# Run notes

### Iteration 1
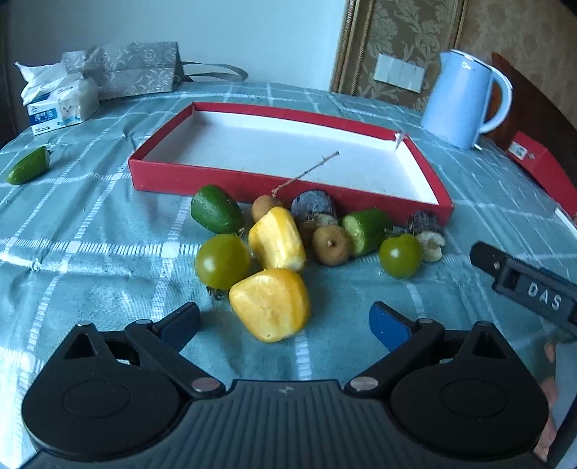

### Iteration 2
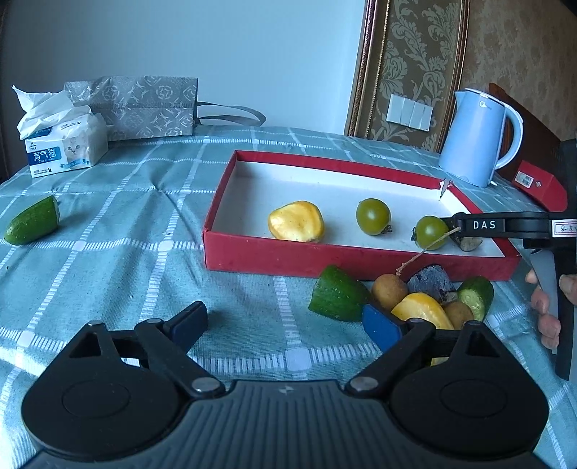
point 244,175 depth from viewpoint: 0.334 metres
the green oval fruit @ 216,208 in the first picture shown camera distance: 0.194 metres
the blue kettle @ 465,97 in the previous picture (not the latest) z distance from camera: 0.457 metres
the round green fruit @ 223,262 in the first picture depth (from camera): 0.153 metres
